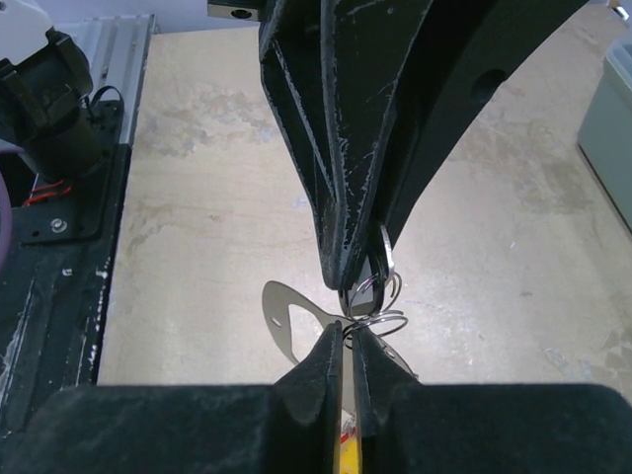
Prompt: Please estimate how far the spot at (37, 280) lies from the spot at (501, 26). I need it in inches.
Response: 17.1

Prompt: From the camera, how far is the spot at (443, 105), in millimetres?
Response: 97

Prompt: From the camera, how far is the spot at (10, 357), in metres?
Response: 0.360

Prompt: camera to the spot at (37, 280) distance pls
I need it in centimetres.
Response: 40.1

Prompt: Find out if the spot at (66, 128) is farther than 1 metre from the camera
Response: no

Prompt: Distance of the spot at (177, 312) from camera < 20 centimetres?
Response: no

